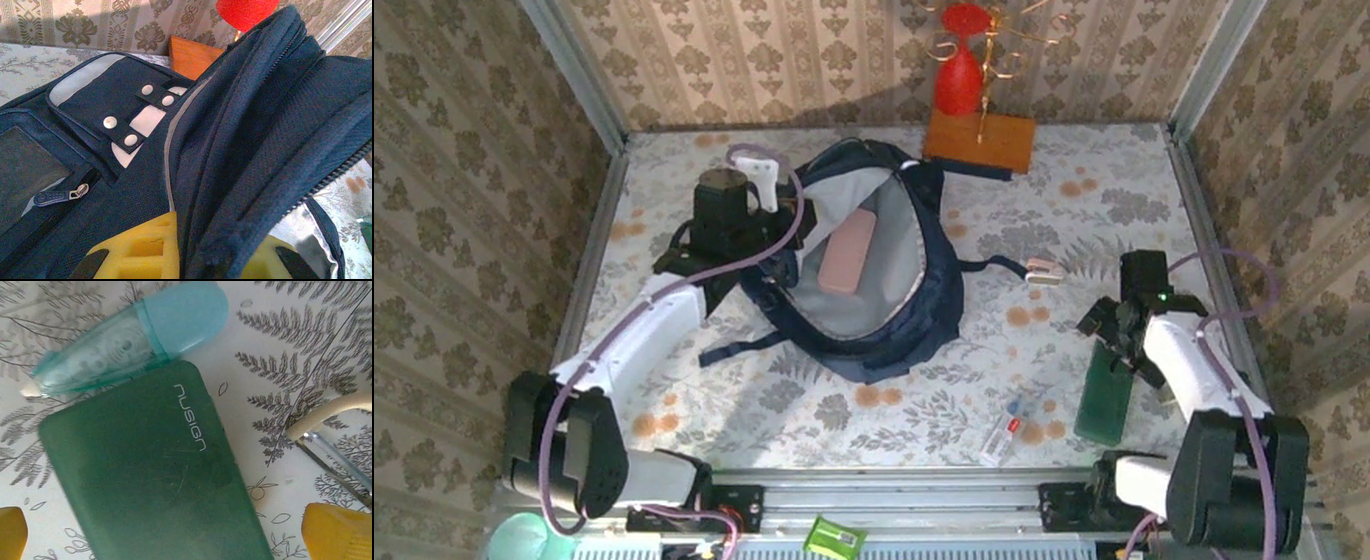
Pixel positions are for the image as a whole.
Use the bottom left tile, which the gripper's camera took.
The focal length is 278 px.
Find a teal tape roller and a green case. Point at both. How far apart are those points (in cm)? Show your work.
Teal tape roller: pixel (130, 340), depth ~ 11.4 cm
Green case: pixel (152, 478), depth ~ 10.6 cm
Difference in the image plane ~ 5.6 cm
Depth difference = 11.4 - 10.6 = 0.8 cm
Distance = sqrt(difference in the image plane**2 + depth difference**2) = sqrt(5.6**2 + 0.8**2) = 5.7 cm
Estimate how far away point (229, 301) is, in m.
0.12
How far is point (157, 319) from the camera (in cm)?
11.1
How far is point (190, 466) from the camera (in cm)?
10.6
